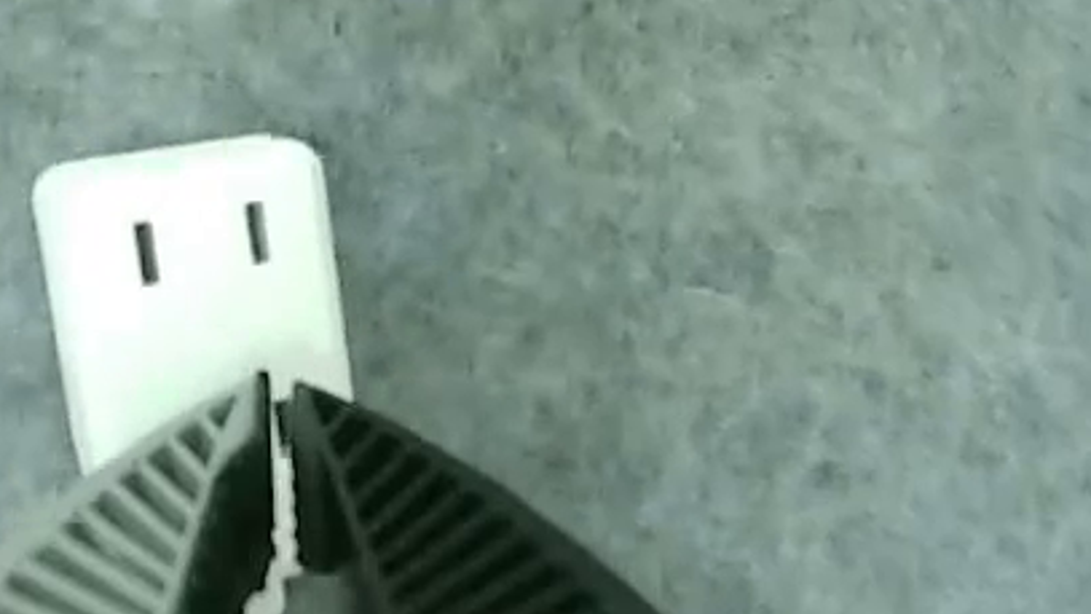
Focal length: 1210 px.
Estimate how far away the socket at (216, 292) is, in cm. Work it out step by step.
True span ≈ 3.3 cm
Endpoints: (51, 320), (337, 273)
Span in the image = √((337 − 51)² + (320 − 273)²) = 290 px
Depth = focal length × true span / span in the image = 1210 × 3.3 / 290 = 13.8 cm
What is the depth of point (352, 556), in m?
0.103
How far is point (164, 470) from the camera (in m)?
0.113
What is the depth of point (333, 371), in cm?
13.9
